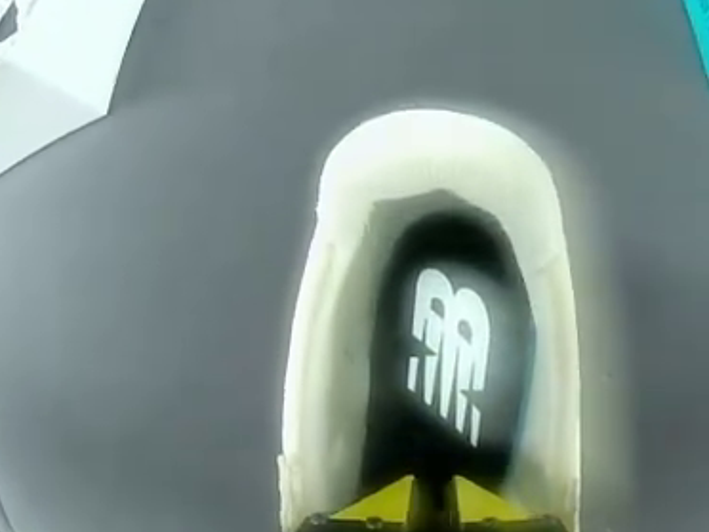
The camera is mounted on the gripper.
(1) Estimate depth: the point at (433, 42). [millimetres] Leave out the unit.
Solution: 184
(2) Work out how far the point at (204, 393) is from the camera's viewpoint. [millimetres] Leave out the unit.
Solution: 194
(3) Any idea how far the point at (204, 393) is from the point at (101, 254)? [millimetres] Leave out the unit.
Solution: 111
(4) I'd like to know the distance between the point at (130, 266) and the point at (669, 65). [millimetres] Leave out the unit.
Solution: 327
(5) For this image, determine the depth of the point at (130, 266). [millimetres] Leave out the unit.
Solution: 209
